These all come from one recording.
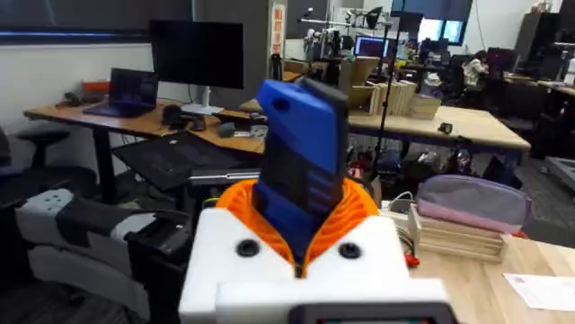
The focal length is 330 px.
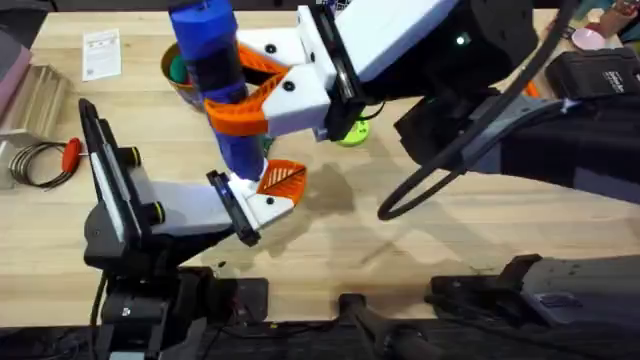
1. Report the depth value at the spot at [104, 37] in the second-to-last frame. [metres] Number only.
2.04
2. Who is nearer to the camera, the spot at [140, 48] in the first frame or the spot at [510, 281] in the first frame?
spot at [510, 281] in the first frame
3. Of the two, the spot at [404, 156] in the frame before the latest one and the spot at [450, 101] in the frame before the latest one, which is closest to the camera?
spot at [404, 156] in the frame before the latest one
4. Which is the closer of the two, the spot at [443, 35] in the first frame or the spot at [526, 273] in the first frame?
spot at [526, 273] in the first frame
